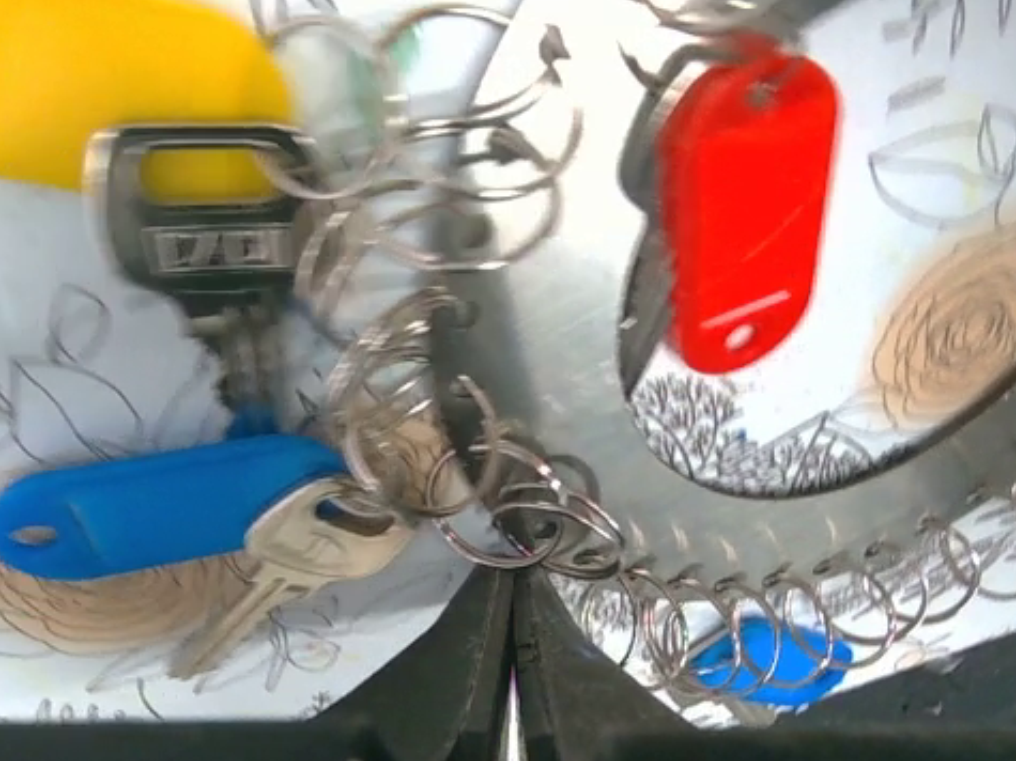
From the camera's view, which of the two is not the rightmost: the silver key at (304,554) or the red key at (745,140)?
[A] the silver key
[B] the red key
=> A
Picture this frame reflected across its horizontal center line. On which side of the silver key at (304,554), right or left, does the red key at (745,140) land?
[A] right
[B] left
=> A
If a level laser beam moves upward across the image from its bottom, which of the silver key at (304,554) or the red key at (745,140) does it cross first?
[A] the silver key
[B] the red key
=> A
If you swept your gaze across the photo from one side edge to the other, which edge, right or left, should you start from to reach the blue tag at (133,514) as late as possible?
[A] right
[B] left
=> A
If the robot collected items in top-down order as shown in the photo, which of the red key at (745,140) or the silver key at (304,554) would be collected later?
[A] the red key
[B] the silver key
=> B
